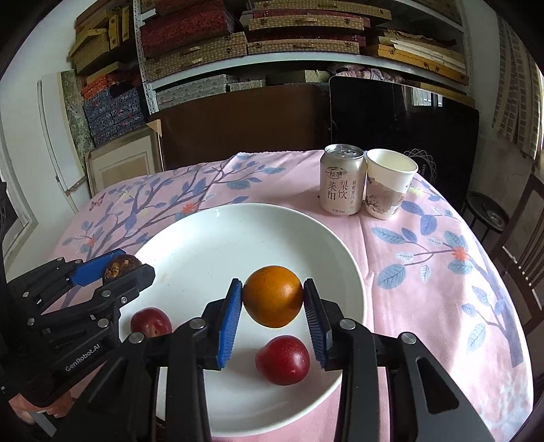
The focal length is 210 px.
Input: To get the orange fruit seen at 272,295 sliding toward the paper cup, which side of it do I hit, right or left, camera view?
Output: Left.
Input: With only the camera's flash lighting them and equally reflective surfaces, which should I tell someone will look brighter, the paper cup or the orange fruit seen at 272,295?
Output: The orange fruit.
Input: Would the claim 'the paper cup sits to the left of the orange fruit seen at 272,295 from the camera's view' be a mistake?
Output: Yes.
Input: If you moved straight from the lens to each object at the same pace, which trip, to the orange fruit seen at 272,295 or the paper cup, would be quicker?
Output: The orange fruit.
Input: If you convert top-origin pixel y to y-up coordinates using y' = height - y, which has the smaller y', the paper cup or the orange fruit seen at 272,295?
Output: The orange fruit.
